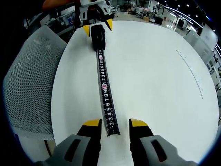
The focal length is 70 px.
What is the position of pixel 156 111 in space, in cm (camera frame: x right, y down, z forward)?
(10.3, 6.2, 14.7)

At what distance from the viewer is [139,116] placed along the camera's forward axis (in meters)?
0.145

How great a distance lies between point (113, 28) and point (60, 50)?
321 mm

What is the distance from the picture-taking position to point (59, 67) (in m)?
0.216

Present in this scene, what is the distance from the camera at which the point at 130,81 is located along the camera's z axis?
183 millimetres

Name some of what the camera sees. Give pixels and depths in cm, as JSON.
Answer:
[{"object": "case", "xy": [98, 34], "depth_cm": 18.9}]

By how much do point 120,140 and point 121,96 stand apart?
0.099 meters

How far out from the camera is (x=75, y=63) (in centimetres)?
21.9

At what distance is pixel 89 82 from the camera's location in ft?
0.603

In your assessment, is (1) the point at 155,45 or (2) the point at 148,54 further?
(1) the point at 155,45

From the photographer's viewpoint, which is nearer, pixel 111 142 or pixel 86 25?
pixel 111 142

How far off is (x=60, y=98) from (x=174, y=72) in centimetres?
38.6

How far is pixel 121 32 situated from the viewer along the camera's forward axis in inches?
12.24

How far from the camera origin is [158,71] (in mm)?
197

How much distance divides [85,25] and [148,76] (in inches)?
10.29

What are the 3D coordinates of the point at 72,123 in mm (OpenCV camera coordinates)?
(-97, 92, 137)

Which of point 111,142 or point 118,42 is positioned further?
point 118,42

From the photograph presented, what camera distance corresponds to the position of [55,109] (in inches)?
5.90
